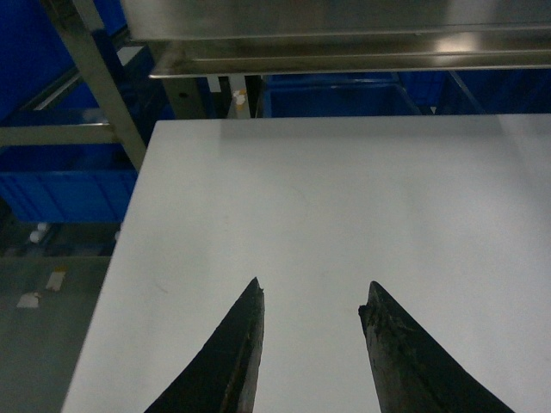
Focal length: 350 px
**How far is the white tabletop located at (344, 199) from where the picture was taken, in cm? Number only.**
33.8

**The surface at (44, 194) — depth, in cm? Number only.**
85.0

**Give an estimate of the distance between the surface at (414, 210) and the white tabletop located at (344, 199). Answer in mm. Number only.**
66

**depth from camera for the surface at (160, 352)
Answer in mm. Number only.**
265

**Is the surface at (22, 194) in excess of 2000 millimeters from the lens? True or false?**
False

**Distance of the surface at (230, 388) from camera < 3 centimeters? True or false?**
False

